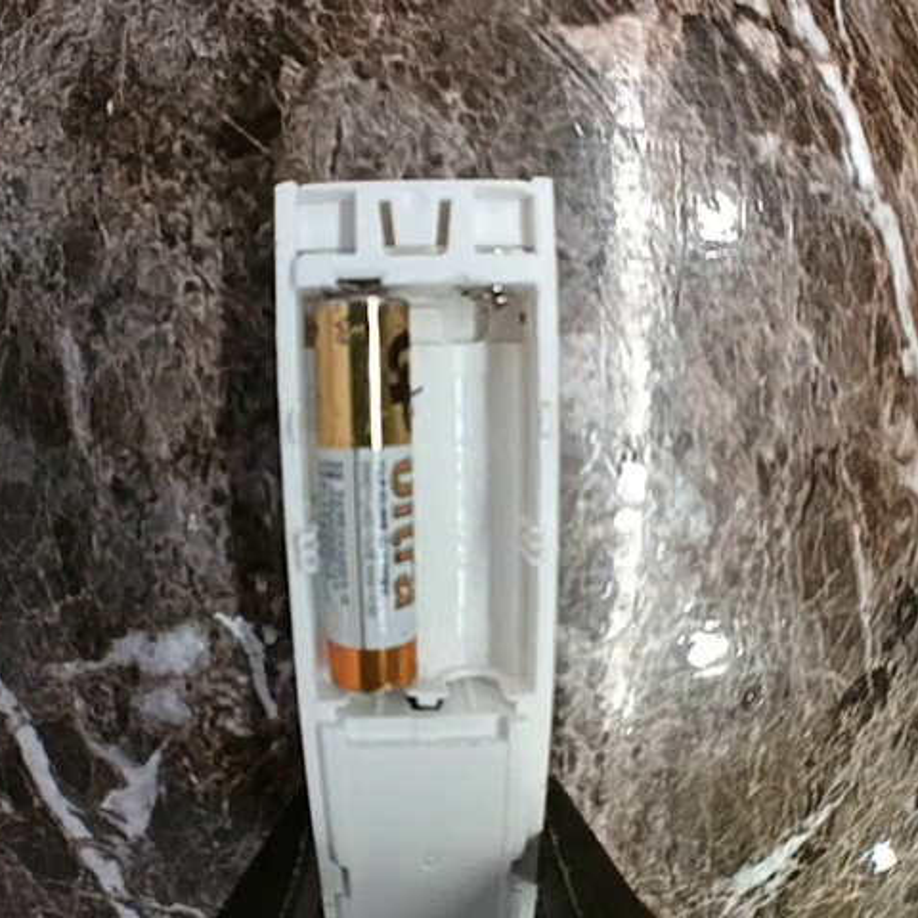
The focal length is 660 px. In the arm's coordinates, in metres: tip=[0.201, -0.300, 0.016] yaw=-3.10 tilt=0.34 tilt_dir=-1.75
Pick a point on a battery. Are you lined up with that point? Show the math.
Battery: at (364, 458)
Where the gripper would land: (430, 809)
Error right in the picture ≈ -0.008 m
Error up in the picture ≈ 0.056 m
Picture right, in the arm's axes = (cos(yaw), sin(yaw)) = (cos(-3.10), sin(-3.10)) = (-0.999, -0.042)
Picture up, in the arm's axes = (-sin(yaw), cos(yaw)) = (0.042, -0.999)
Move = error right * picture right + error up * picture up = -0.008 * (-0.999, -0.042) + 0.056 * (0.042, -0.999) = (0.010, -0.056) m
Goal = tip + move = (0.201, -0.300) + (0.010, -0.056) = (0.211, -0.356) m
Length of the move = sqrt(0.010^2 + (-0.056)^2) = 0.057 m
Lined up (within 0.02 m)? 0.057 >= 0.02, so no
